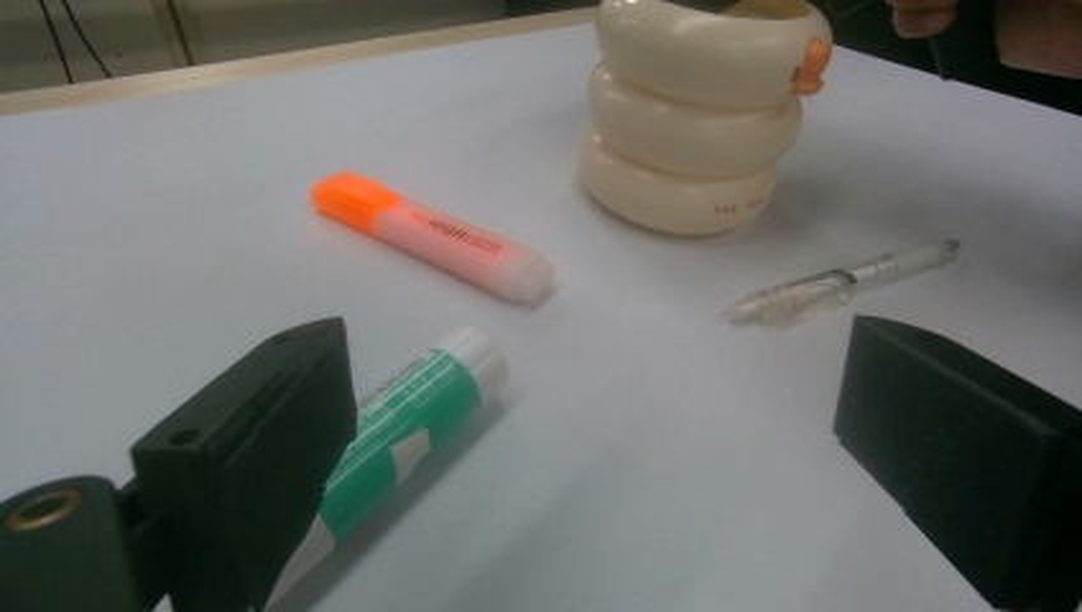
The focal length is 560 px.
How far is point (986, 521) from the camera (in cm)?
6.5
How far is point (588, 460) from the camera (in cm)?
17.5
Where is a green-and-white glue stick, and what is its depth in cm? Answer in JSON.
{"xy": [419, 409], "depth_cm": 15.7}
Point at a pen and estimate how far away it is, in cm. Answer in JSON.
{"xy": [777, 307], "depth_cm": 23.3}
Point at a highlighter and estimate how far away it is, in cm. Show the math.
Location: (445, 240)
Edges: (421, 259), (443, 213)
Size in the image = √((443 - 421)² + (259 - 213)²) = 51 px
Real size ≈ 2.3 cm
Depth = focal length · real size / size in the image = 560 · 2.3 / 51 = 25.3 cm
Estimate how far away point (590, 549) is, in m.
0.154
